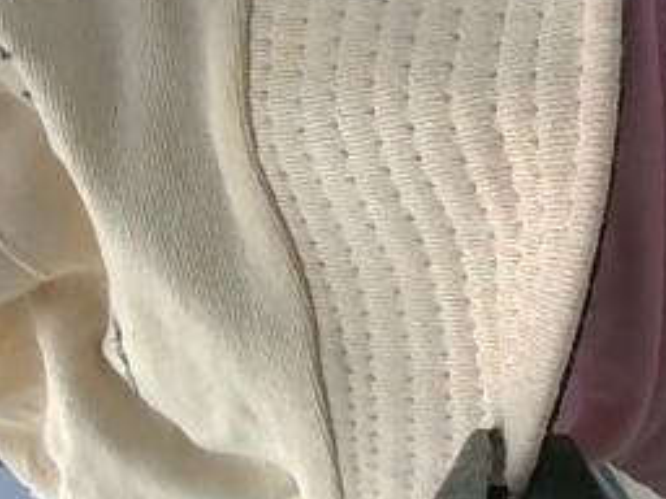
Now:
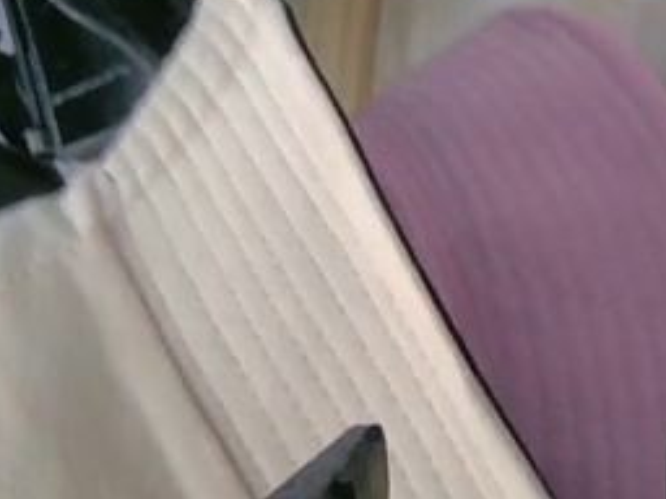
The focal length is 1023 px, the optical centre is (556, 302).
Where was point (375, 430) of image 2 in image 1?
on the gripper
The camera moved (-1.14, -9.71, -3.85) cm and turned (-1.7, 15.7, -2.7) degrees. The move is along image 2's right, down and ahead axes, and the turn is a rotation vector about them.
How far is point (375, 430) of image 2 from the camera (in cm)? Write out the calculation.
Match in image 1: it moves with the camera, so can't triangulate
Depth by eye ≈ 14.0 cm
